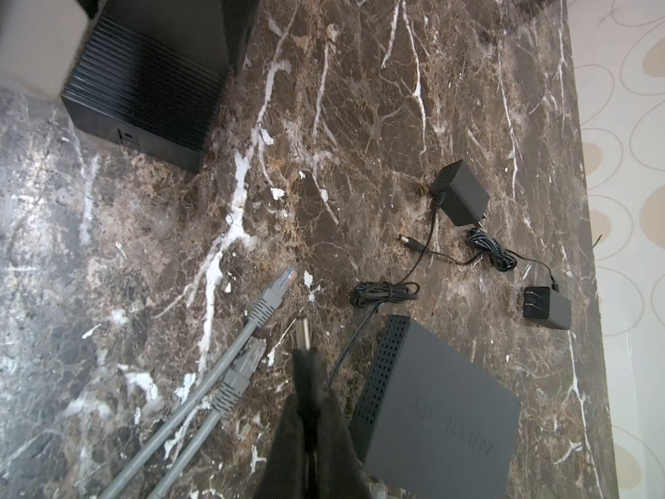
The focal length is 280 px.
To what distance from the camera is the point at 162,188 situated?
16.3 centimetres

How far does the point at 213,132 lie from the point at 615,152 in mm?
618

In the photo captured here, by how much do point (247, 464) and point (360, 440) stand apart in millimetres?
76

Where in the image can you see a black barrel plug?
(302, 333)

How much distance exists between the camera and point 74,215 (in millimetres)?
139

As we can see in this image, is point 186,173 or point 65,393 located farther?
point 186,173

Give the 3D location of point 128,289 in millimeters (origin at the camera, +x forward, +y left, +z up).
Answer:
(149, 115, -21)

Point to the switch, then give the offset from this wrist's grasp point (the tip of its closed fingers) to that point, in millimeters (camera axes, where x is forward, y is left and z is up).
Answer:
(150,78), offset (49, 90, 136)

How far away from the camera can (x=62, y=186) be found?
5.44 inches

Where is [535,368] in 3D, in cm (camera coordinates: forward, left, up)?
(34.6, -23.4, -12.9)

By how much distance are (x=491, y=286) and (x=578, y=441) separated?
23.9 cm

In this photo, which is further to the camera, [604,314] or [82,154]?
[604,314]

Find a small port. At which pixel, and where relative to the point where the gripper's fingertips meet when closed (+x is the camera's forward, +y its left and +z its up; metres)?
(129, 136), offset (0.050, 0.103, 0.108)

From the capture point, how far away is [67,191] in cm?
13.9

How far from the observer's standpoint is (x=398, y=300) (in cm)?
24.7

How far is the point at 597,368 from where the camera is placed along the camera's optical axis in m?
0.42

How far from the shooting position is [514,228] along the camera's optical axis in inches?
13.99

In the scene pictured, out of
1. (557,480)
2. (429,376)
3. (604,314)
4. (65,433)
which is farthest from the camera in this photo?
(604,314)

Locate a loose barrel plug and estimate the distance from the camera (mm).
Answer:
[404,239], 254 mm

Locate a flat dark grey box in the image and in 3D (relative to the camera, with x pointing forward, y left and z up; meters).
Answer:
(435,411), at (0.223, -0.078, -0.116)

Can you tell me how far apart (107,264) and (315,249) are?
13.0 centimetres

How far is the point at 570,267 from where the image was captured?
16.48 inches
